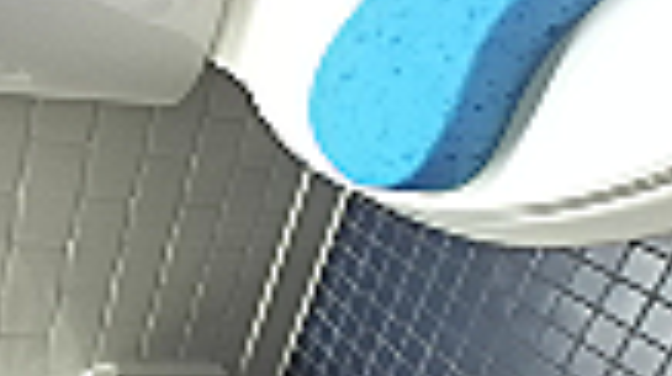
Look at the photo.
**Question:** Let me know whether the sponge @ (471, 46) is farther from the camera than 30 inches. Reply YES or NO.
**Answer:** NO

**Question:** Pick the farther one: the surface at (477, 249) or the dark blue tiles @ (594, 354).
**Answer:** the surface at (477, 249)

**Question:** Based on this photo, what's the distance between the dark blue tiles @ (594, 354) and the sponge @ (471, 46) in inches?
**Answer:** 23.0 inches

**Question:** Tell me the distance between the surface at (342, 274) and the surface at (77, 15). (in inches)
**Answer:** 27.2 inches

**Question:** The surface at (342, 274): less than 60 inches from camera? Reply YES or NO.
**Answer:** YES

